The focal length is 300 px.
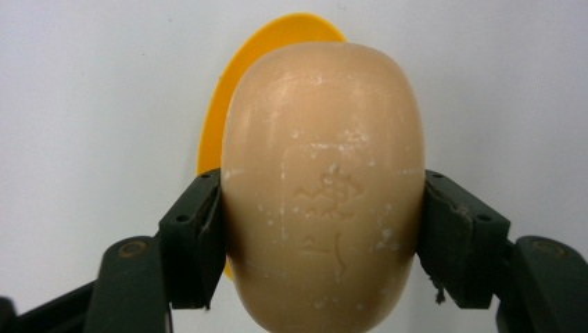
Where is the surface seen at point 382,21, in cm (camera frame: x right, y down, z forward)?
(5.5, -8.8, 18.3)

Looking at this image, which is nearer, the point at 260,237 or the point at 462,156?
the point at 260,237

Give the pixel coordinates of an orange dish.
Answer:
[226, 104]

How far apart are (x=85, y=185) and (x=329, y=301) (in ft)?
0.70

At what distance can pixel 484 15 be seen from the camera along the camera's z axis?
174mm

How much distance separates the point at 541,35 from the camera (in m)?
0.17

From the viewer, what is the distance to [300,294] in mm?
77

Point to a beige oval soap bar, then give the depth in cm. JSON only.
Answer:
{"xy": [322, 188], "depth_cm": 7.2}

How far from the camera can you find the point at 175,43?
0.20m

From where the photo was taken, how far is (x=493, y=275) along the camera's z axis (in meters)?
0.07

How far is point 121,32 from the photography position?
21.0 centimetres

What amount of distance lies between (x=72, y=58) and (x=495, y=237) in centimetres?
27.1

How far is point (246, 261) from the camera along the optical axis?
0.268 ft

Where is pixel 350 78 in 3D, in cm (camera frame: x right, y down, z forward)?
(1.4, -2.2, 7.4)

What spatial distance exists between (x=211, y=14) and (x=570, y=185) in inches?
9.48

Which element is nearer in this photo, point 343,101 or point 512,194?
point 343,101

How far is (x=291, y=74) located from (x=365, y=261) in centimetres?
5.1

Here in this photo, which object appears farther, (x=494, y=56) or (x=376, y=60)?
(x=494, y=56)

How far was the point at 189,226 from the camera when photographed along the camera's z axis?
6.8 centimetres
